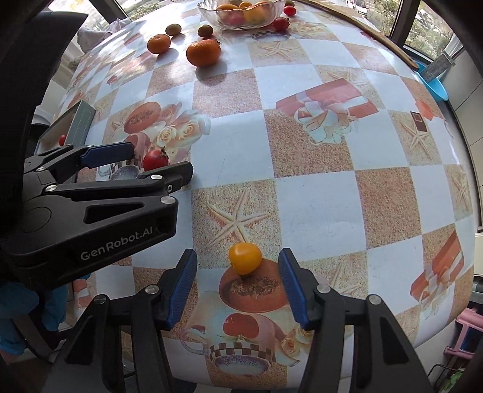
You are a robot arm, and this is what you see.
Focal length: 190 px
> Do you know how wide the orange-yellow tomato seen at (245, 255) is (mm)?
21
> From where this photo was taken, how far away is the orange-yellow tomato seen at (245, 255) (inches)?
4.5
